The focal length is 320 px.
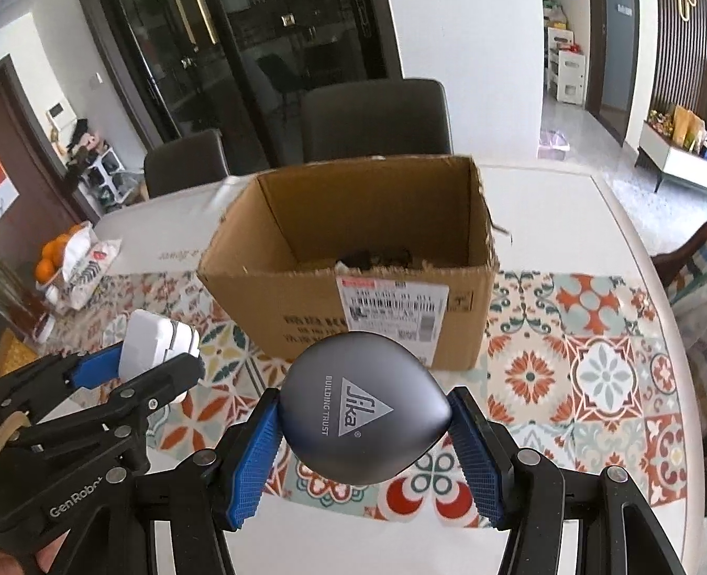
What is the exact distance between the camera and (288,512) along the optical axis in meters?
0.244

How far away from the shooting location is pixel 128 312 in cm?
49.0

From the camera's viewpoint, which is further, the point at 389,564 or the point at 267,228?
the point at 267,228

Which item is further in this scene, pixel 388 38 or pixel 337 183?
pixel 388 38

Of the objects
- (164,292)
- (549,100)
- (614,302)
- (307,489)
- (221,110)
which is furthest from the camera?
(549,100)

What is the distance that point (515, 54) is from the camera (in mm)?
925

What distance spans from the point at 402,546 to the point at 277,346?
0.759 feet

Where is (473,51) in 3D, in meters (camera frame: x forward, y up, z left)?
(0.971, 0.958, -0.459)

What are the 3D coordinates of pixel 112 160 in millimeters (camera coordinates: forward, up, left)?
(1607, 888, 1621)

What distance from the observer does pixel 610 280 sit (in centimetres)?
32.0

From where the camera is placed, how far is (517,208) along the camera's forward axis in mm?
437

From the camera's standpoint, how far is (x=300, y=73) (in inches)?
50.81

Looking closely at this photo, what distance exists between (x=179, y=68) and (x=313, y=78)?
2.703 ft

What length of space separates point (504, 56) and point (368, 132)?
0.823 metres

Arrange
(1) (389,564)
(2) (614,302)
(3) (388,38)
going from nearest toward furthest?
(1) (389,564), (2) (614,302), (3) (388,38)

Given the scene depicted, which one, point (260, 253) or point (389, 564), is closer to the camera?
point (389, 564)

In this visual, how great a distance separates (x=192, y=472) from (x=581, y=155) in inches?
102.37

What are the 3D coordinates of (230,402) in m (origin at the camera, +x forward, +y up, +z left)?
(0.334, -0.129, 0.143)

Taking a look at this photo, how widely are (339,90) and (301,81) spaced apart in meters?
0.840

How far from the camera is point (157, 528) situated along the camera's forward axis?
241mm

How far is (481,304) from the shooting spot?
0.688ft

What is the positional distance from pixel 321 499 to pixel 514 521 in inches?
9.85

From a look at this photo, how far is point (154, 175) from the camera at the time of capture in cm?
82.3
